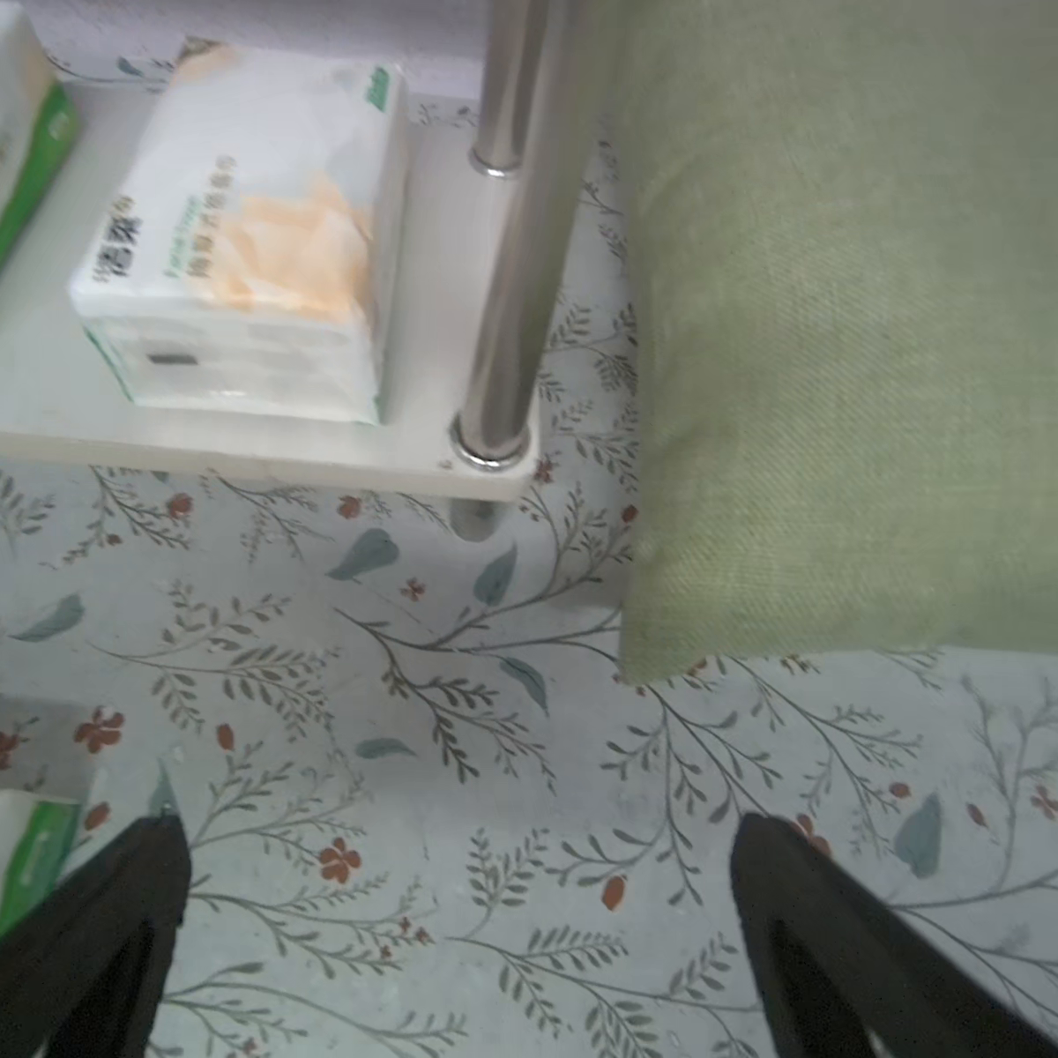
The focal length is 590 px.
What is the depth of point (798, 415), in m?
0.20
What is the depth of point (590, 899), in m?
0.22
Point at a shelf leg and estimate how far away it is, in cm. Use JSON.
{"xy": [574, 56], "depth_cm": 11.6}
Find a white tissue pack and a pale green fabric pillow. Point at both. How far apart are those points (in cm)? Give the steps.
White tissue pack: at (233, 280), depth ≈ 17.5 cm
Pale green fabric pillow: at (973, 211), depth ≈ 20.1 cm
Offset in the image plane ≈ 24.4 cm
Depth offset = 20.1 - 17.5 = 2.6 cm
Straight-line distance = sqrt(offset in the image plane^2 + depth offset^2) = sqrt(24.4^2 + 2.6^2) = 24.5 cm
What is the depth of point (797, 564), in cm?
18.1
